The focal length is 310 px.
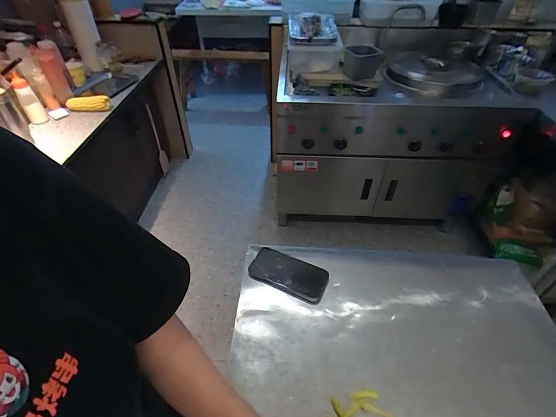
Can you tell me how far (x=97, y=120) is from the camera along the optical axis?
1.39 metres

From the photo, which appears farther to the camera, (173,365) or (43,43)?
(43,43)

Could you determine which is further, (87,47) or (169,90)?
(169,90)

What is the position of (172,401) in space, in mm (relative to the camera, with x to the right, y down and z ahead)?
(-108, 198, 321)

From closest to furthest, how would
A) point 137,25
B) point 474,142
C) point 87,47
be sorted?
point 474,142
point 87,47
point 137,25

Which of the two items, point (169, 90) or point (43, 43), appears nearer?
point (43, 43)

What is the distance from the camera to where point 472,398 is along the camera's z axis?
1.580 feet

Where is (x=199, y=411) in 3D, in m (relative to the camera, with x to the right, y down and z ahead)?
(-0.080, 0.207, 0.319)

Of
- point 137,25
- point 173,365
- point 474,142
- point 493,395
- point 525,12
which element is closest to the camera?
point 173,365

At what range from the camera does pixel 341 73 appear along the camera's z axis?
1259 mm

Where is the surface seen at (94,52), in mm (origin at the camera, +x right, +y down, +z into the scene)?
(-977, -827, 1660)

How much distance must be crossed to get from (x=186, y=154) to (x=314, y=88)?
1335mm

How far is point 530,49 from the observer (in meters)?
1.21

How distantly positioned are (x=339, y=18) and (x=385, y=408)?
1.69m

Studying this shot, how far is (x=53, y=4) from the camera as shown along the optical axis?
5.448ft

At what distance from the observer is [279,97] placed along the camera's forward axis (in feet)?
3.94

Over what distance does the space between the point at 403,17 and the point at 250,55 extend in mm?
1367

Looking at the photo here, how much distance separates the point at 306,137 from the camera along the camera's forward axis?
1.29m

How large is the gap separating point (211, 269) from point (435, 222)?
1.14 m

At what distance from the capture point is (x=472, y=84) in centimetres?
121.4

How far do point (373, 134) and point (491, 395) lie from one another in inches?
37.17

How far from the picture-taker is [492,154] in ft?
4.13

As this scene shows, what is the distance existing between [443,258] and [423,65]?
102.4 cm
